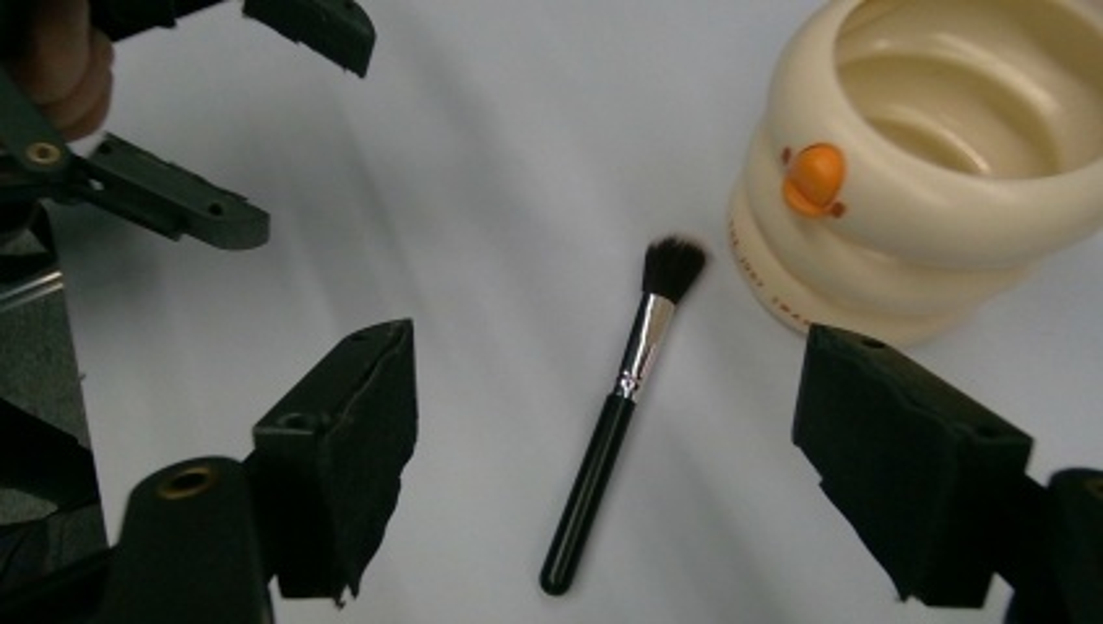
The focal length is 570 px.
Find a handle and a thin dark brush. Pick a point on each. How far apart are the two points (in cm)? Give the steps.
Handle: pixel (568, 542), depth: about 19.9 cm
Thin dark brush: pixel (675, 258), depth: about 24.3 cm
Gap across the image: about 11.4 cm
Depth gap = 24.3 - 19.9 = 4.4 cm
Distance = sqrt(gap across the image^2 + depth gap^2) = sqrt(11.4^2 + 4.4^2) = 12.2 cm
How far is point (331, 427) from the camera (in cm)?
6.6
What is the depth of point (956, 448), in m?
0.065
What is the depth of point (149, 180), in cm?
14.1
